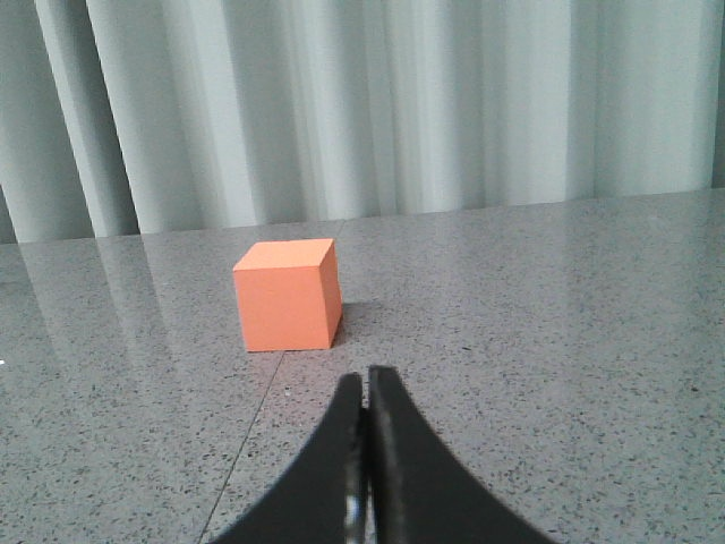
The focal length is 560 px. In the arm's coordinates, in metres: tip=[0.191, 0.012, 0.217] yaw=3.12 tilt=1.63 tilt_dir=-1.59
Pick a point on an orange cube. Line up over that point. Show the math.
Orange cube: pixel (286, 280)
Where the gripper would land: below the picture
Gap right in the picture: about -0.061 m
Gap up in the picture: about 0.249 m
Picture right, in the arm's axes = (cos(yaw), sin(yaw)) = (cos(3.12), sin(3.12)) = (-1.000, 0.022)
Picture up, in the arm's axes = (-sin(yaw), cos(yaw)) = (-0.022, -1.000)
Move = gap right * picture right + gap up * picture up = -0.061 * (-1.000, 0.022) + 0.249 * (-0.022, -1.000) = (0.056, -0.250) m
Goal = tip + move = (0.191, 0.012) + (0.056, -0.250) = (0.247, -0.238) m
Length of the move = sqrt(0.056^2 + (-0.250)^2) = 0.256 m
Already lined up (within 0.02 m)? 0.256 >= 0.02, so no
